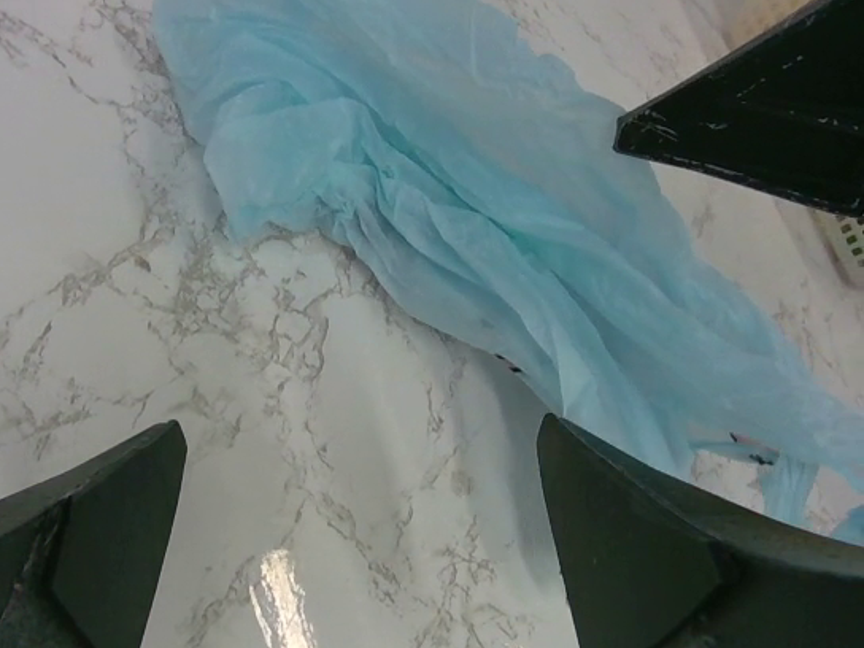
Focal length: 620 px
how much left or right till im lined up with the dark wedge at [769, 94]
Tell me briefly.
Looks like 0.130 m to the right.
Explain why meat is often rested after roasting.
Resting lets the juices settle back through the meat so that less runs out when it is cut.
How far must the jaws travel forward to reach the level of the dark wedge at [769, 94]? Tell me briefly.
0.107 m in the pointing direction.
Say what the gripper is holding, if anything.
The gripper doesn't appear to be holding anything.
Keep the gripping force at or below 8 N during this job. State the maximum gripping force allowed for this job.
8 N
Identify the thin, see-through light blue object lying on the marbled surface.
It looks like a thin plastic bag.
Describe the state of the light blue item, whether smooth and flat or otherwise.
Crumpled and bunched up
